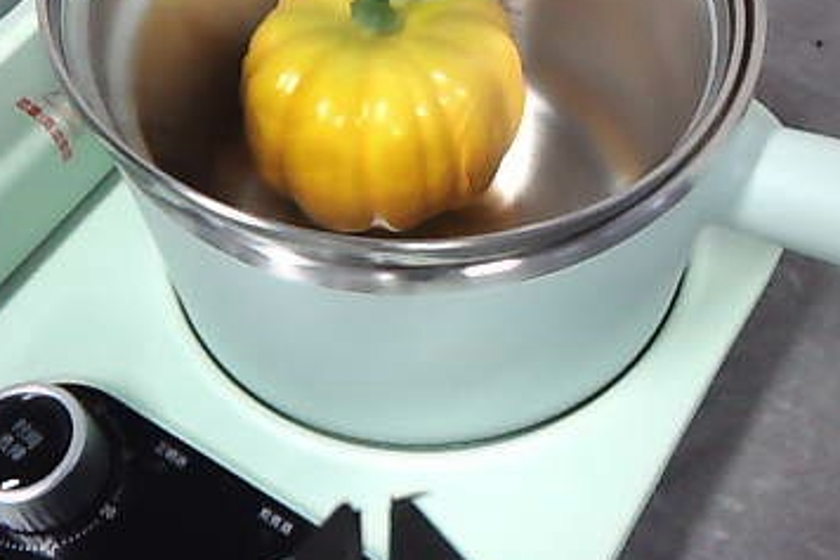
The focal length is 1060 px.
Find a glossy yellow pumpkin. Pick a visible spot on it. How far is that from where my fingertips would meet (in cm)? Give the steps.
Where the fingertips would meet: at (378, 538), depth ~ 12.3 cm
Glossy yellow pumpkin: at (385, 107), depth ~ 27.8 cm
Forward = object depth - fingertip depth = 27.8 - 12.3 = 15.5 cm
Right of the fingertips ~ 0.3 cm
Down from the fingertips ~ -7.5 cm
Total distance = sqrt(forward**2 + right**2 + down**2) = sqrt(15.5**2 + 0.3**2 + (-7.5)**2) = 17.2 cm
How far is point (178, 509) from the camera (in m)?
0.269
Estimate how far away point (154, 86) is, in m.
0.269
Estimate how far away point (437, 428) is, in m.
0.267
